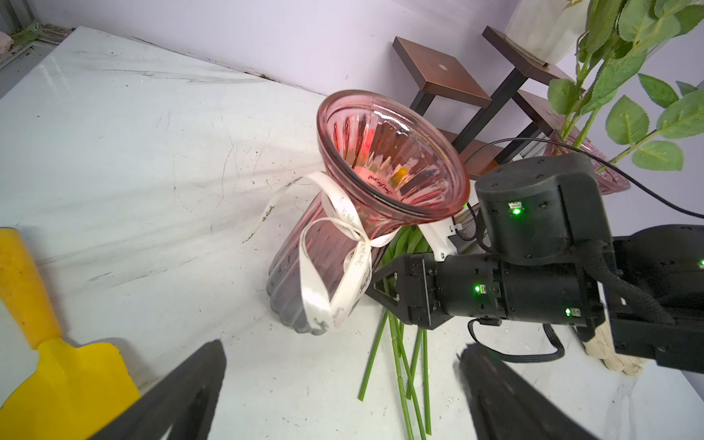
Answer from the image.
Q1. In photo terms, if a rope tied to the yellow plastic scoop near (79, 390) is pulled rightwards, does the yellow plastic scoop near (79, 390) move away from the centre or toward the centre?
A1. Toward the centre.

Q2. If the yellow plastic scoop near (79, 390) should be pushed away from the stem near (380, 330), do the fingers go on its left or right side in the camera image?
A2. Right.

